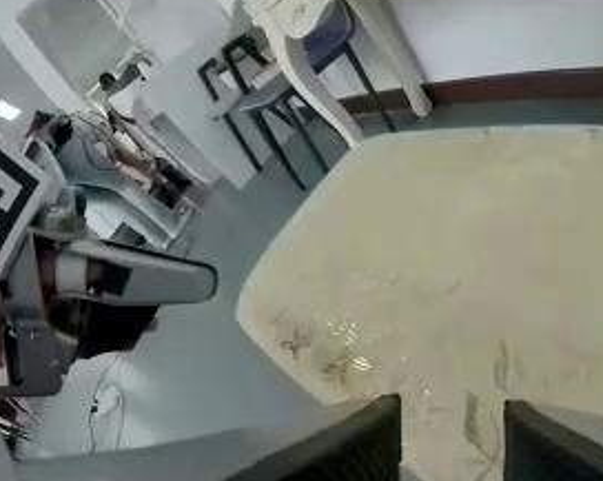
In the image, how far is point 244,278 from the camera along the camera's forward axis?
1.35m

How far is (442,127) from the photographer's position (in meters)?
1.05

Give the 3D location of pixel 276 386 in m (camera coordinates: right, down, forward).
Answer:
(-0.085, 0.384, 0.903)

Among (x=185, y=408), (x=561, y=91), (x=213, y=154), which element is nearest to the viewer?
(x=561, y=91)

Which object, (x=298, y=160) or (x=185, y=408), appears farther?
(x=298, y=160)

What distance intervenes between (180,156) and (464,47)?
7.102ft

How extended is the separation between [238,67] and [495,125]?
1040mm

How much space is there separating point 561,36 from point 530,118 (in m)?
0.26

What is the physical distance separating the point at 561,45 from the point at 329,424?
40.45 inches

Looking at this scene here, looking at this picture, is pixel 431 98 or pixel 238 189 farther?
pixel 238 189

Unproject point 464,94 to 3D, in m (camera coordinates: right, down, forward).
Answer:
(0.532, -0.531, 1.027)

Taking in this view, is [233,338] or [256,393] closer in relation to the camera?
[256,393]

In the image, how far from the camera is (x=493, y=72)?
876 mm

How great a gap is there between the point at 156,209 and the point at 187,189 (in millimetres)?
888

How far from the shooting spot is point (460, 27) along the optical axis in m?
0.85

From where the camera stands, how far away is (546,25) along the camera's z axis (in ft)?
2.06

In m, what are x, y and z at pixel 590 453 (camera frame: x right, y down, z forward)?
(0.062, 0.053, 0.050)

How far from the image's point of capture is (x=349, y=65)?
4.562ft

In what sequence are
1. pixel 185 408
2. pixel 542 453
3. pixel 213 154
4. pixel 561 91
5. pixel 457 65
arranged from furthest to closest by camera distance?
pixel 213 154
pixel 185 408
pixel 457 65
pixel 561 91
pixel 542 453

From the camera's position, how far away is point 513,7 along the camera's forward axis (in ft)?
2.19

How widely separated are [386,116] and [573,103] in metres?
0.66

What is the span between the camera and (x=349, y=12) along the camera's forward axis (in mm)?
1005

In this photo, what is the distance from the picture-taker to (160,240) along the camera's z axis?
7.376ft
